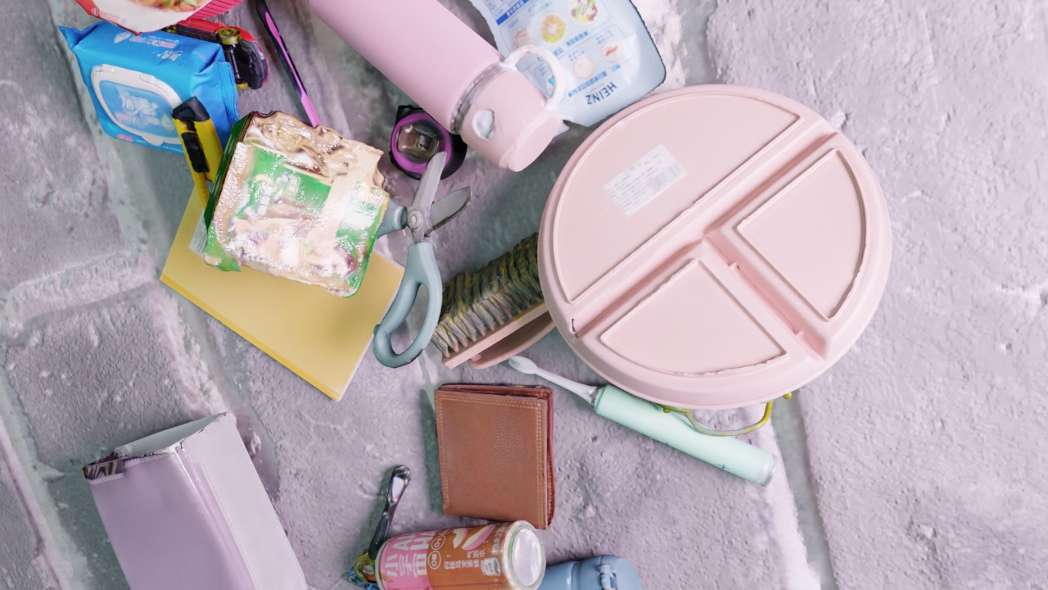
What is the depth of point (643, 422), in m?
0.579
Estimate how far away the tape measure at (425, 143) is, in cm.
58.0
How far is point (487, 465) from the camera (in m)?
0.618
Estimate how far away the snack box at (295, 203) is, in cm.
57.0
